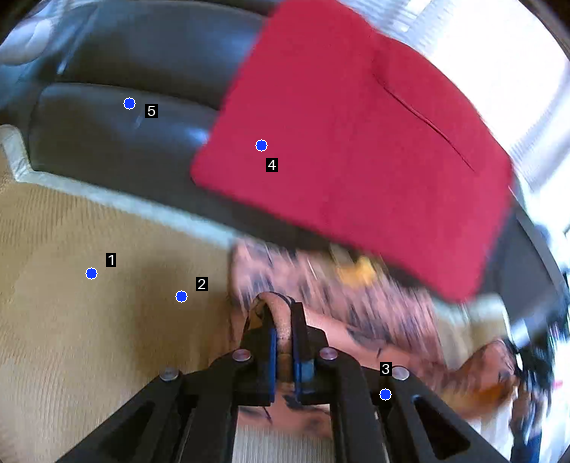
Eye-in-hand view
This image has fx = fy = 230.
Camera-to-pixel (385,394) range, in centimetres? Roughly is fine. The camera is 6 cm from pixel (385,394).
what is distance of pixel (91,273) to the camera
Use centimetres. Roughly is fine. Somewhere near 23 cm.
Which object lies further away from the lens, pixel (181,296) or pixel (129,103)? Pixel (129,103), I'd say.
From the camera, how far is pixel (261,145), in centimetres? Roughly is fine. 38 cm.
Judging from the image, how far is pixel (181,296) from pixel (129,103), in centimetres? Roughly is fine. 38 cm or so.
